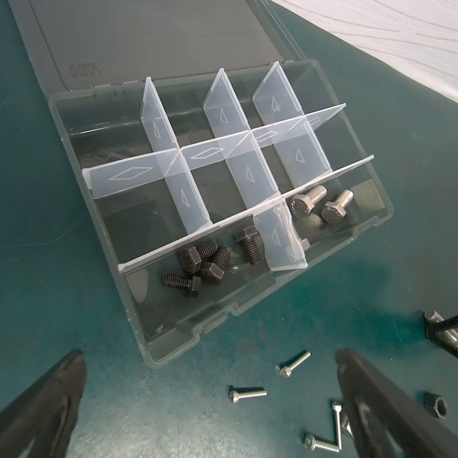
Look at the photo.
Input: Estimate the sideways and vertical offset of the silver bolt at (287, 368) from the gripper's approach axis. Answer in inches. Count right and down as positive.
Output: (2.9, 5.2)
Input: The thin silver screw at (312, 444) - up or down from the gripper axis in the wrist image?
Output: down
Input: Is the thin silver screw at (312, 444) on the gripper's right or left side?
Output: right
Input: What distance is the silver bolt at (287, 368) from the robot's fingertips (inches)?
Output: 7.0
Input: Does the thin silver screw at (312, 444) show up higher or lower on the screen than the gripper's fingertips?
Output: lower
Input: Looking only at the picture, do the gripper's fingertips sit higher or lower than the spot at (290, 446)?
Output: higher
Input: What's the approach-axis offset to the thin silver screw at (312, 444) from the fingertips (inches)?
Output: 2.3
